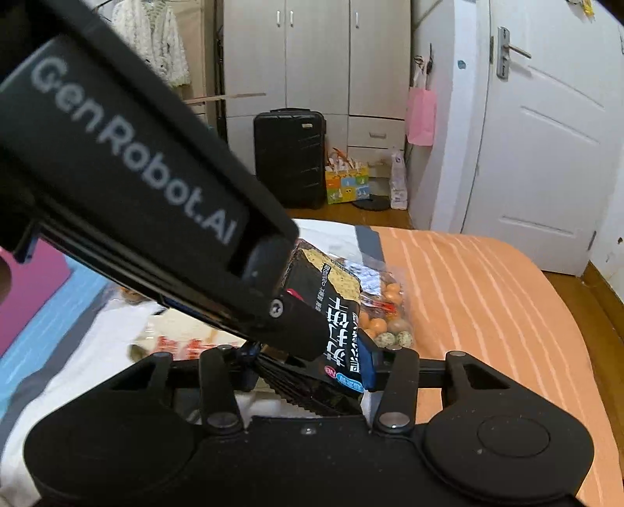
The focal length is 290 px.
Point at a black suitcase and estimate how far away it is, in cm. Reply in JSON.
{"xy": [288, 156], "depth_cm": 142.3}
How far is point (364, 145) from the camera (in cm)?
159.7
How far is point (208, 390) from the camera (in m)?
0.069
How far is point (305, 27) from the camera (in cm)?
118.5
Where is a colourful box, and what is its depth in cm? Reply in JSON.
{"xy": [347, 185], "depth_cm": 163.4}
